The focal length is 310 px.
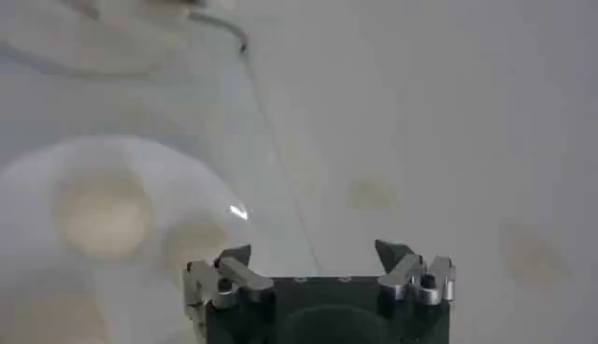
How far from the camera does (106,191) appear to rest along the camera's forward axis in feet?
1.002

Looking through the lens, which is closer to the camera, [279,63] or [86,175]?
[86,175]

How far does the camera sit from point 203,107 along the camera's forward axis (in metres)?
0.492

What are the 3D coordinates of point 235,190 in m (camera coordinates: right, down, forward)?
(-0.103, 0.019, 0.479)

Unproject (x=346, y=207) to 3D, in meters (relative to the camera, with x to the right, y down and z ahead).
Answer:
(0.077, 0.051, 0.550)

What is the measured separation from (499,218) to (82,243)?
19.56 inches

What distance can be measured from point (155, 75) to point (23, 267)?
11.53 inches

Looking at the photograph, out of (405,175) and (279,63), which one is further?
(279,63)

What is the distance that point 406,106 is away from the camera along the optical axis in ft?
1.597

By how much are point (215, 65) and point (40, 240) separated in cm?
40.3

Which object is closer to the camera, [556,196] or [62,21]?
[62,21]

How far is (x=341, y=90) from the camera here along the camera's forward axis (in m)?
0.544

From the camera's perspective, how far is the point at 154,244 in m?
0.332

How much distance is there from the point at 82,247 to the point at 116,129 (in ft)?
0.474

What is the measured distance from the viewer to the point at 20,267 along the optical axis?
0.771 feet

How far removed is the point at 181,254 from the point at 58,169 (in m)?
0.147

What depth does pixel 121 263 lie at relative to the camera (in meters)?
0.298

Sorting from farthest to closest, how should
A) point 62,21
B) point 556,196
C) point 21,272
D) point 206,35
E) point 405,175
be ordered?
point 206,35
point 405,175
point 556,196
point 62,21
point 21,272

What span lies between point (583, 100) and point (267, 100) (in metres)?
0.490

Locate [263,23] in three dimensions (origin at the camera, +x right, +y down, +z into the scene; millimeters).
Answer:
(-78, -310, 619)

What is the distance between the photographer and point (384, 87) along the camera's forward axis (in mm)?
503

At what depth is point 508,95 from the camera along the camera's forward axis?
41.6 cm

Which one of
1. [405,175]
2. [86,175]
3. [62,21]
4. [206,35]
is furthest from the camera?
[206,35]
